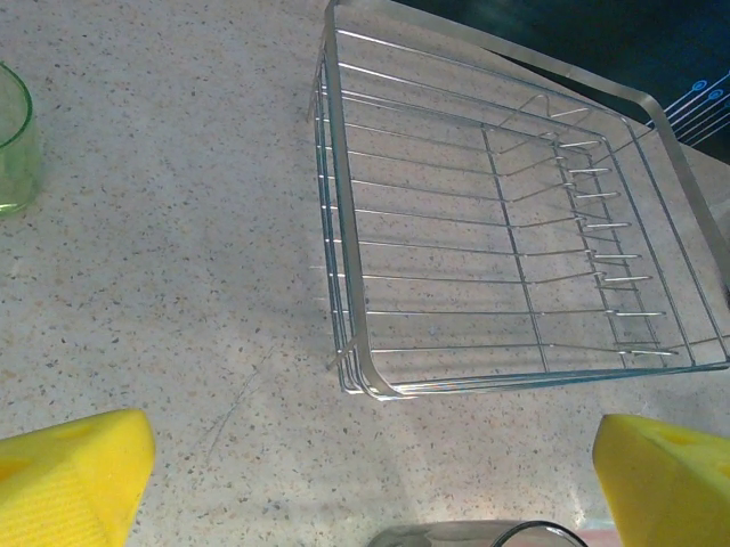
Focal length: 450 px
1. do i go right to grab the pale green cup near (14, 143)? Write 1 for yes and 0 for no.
0
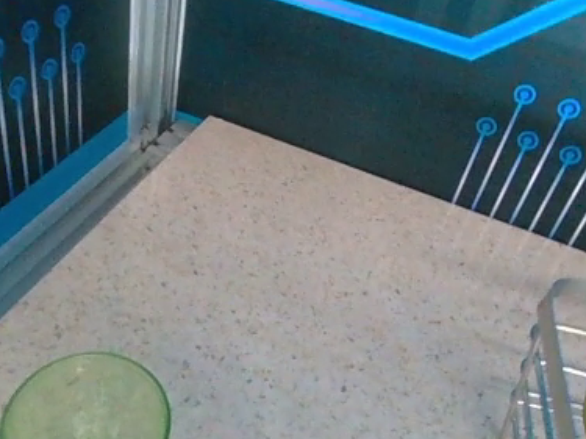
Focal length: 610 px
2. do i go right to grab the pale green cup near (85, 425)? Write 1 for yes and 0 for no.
0
